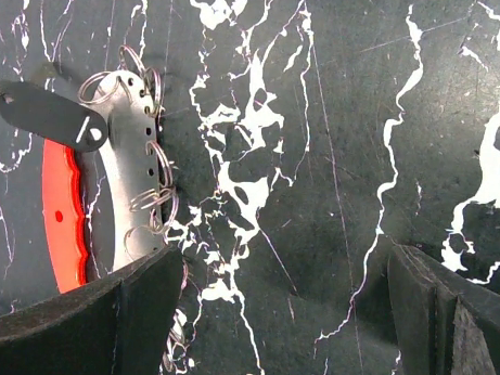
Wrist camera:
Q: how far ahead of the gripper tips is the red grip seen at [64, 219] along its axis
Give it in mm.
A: 66 mm.
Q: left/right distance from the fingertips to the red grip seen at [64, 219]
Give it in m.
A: Left: 0.128 m.
